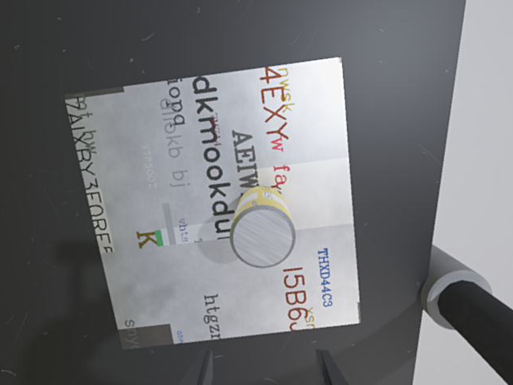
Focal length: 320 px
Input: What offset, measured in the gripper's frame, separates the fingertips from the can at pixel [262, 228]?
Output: Approximately 0.002 meters to the left, 0.012 meters up and 0.181 meters forward.
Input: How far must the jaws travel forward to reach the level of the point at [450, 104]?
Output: 0.299 meters along the approach axis.
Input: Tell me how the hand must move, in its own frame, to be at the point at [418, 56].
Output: Roughly 0.192 meters to the right, 0.204 meters up and 0.295 meters forward.
